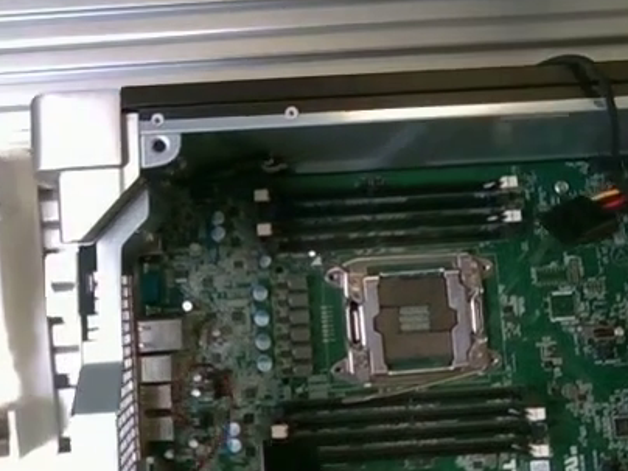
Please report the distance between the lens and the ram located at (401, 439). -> 371mm
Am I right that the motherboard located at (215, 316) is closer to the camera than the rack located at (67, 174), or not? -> no
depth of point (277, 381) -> 367mm
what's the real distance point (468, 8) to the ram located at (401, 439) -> 283mm
